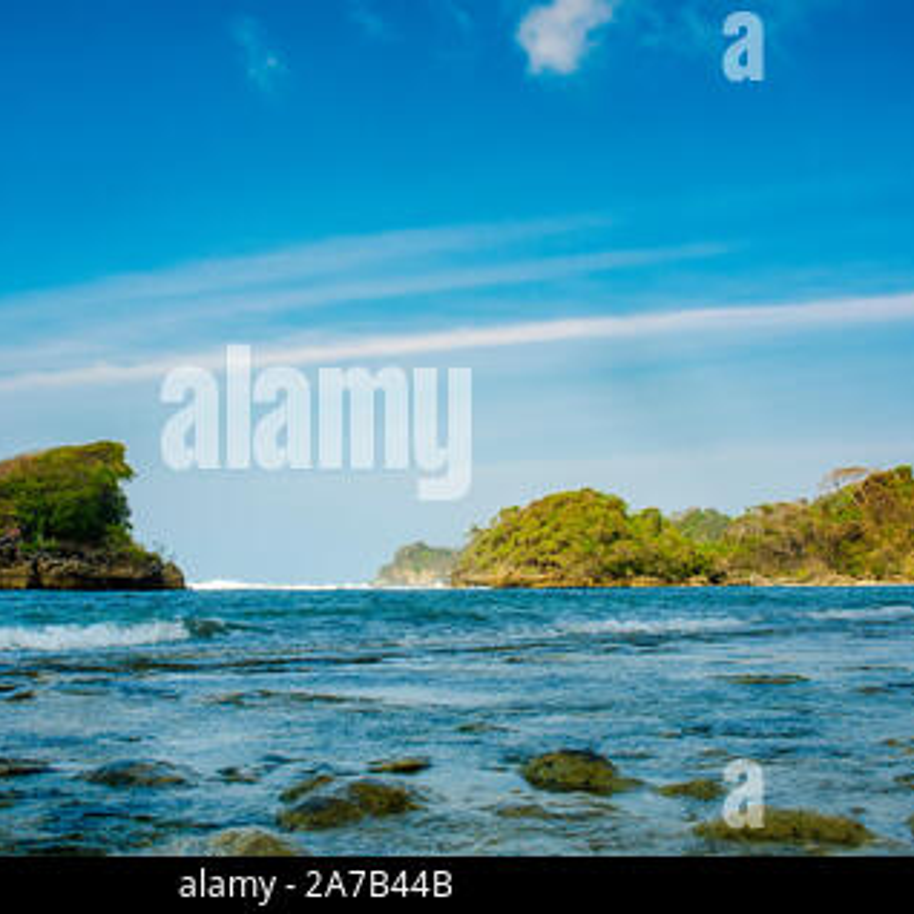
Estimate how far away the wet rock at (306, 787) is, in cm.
612.1
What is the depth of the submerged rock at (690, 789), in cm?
602.0
